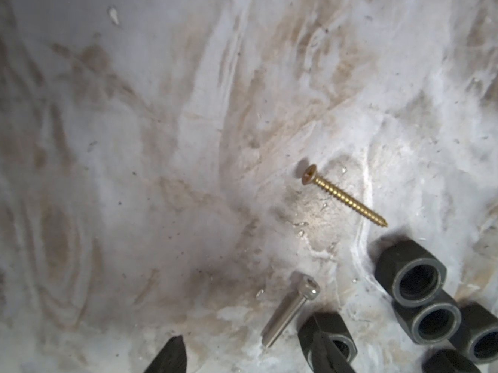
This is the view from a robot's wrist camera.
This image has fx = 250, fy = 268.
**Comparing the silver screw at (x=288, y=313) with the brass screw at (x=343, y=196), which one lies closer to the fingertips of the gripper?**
silver screw

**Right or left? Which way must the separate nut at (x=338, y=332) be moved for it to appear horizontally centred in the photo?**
left

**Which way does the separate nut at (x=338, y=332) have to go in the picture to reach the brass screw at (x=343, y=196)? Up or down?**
up

